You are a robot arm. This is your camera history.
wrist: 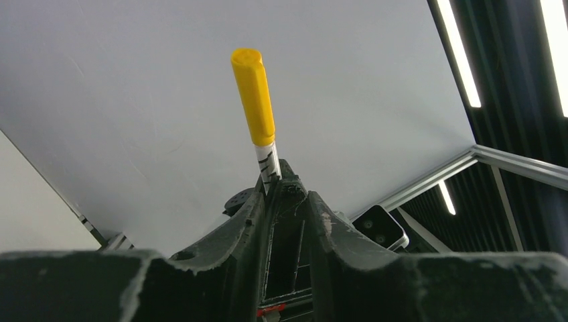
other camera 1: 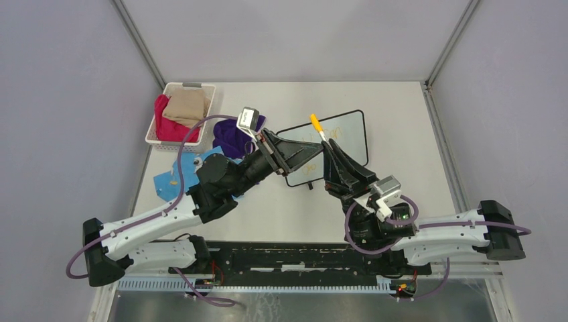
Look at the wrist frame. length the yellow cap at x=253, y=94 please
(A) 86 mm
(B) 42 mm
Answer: B
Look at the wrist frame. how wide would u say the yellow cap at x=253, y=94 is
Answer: 11 mm
